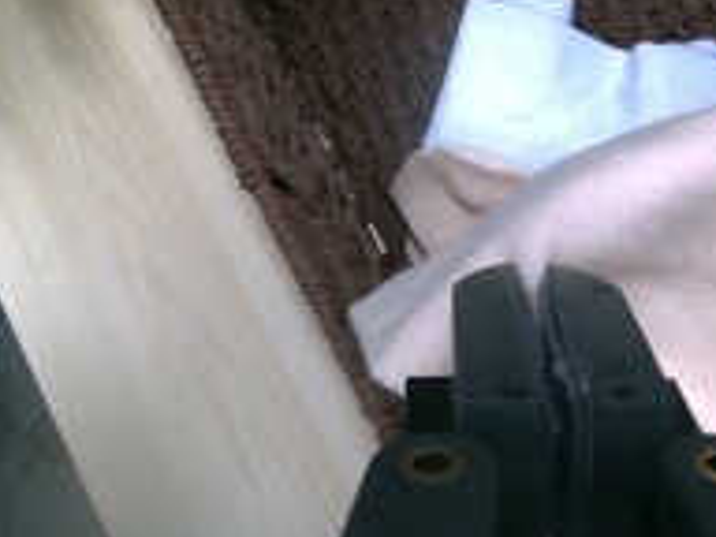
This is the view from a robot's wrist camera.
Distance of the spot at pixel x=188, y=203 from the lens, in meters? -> ~0.390 m.
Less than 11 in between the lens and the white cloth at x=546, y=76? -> No.
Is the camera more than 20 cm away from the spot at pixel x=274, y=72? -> Yes.
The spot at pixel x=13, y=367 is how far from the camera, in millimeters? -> ~508 mm.
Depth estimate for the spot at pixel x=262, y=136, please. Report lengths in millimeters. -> ~287 mm.
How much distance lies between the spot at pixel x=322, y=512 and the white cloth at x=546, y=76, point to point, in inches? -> ~8.4 in.
